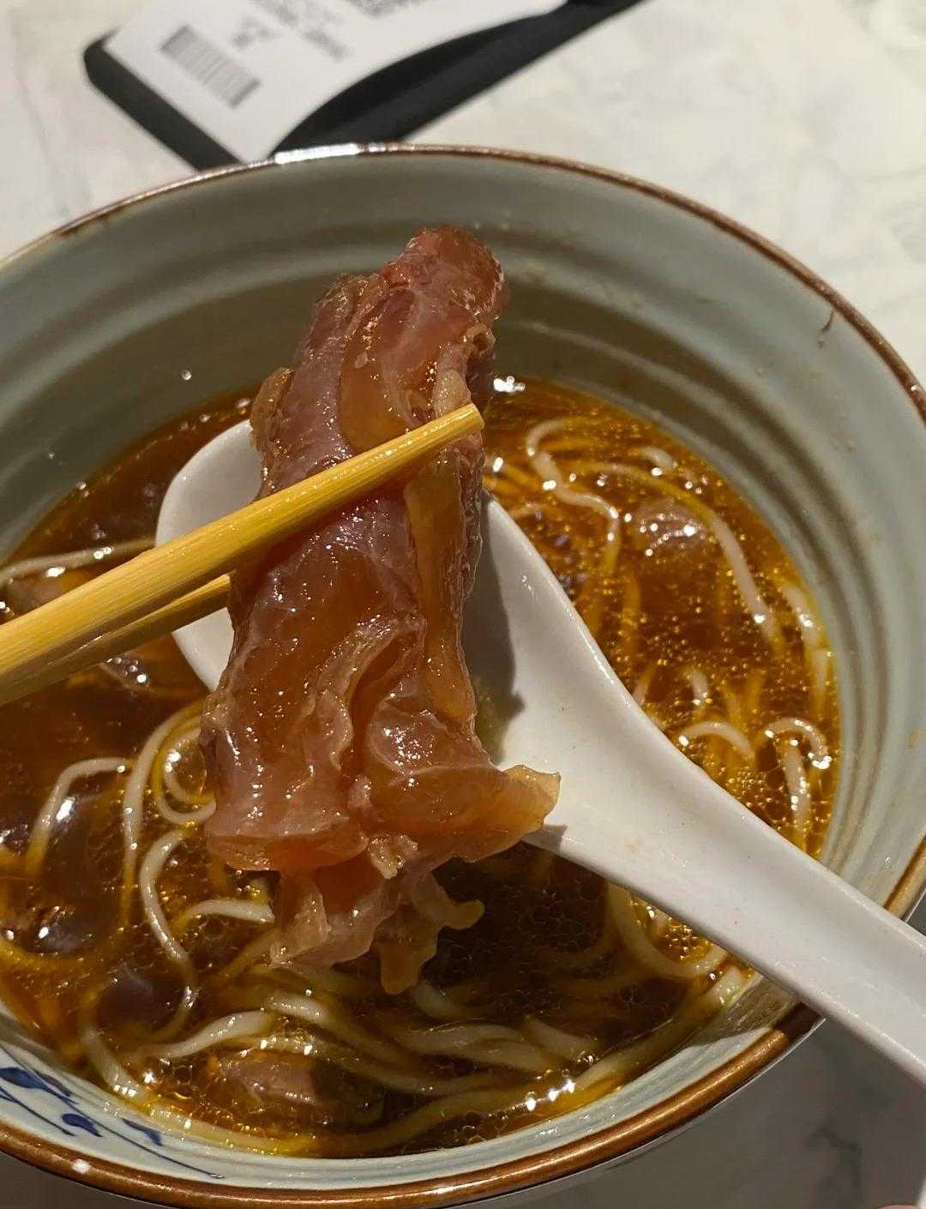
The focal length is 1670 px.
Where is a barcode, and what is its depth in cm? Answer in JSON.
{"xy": [209, 65], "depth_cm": 41.4}
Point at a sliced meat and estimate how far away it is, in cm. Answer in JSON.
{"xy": [365, 633], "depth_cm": 23.5}
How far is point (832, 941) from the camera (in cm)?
22.8
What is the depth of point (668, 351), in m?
0.310
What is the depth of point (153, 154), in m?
0.410
